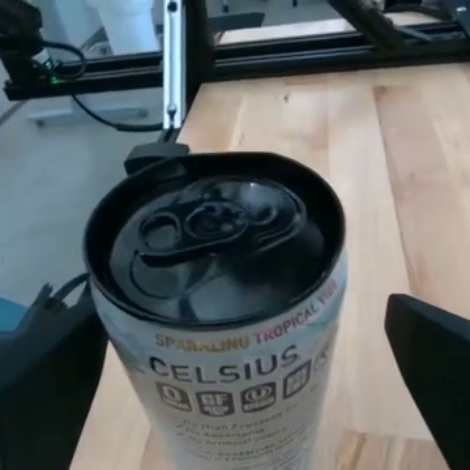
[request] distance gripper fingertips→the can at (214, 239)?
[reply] Approximately 3.0cm.
